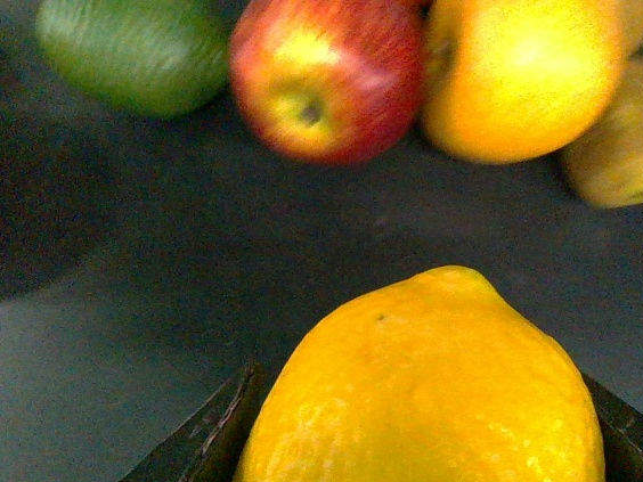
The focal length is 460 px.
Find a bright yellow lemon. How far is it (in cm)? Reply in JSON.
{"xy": [422, 423], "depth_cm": 6.3}
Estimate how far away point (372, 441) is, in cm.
6.2
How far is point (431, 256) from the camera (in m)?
0.216
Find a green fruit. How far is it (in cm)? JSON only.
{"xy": [130, 51], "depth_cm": 18.6}
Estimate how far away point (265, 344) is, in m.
0.201
